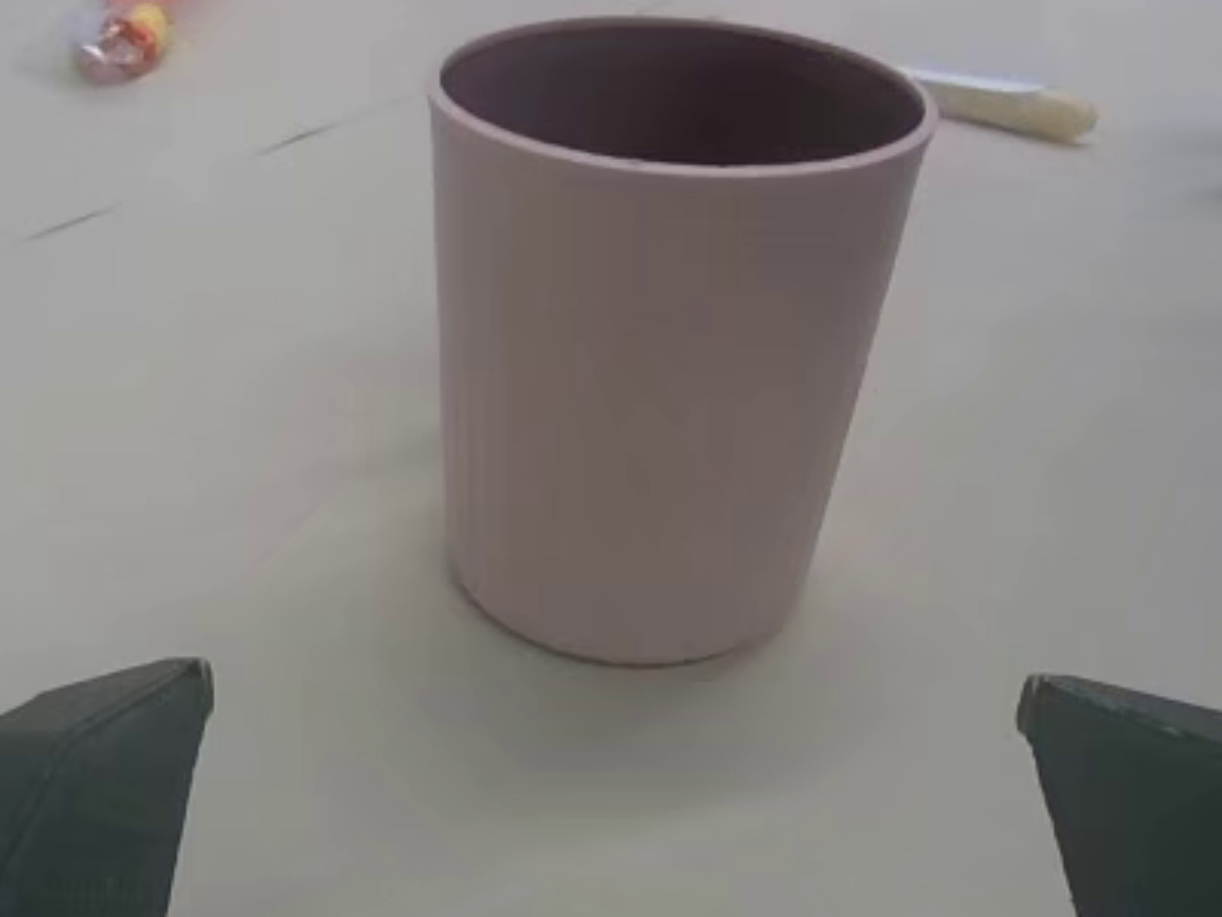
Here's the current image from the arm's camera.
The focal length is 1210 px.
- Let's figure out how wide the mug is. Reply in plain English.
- Maybe 6.9 cm.
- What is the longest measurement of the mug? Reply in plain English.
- I'd put the mug at 11.1 cm.
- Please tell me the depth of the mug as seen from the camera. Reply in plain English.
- Estimated at 17.3 cm.
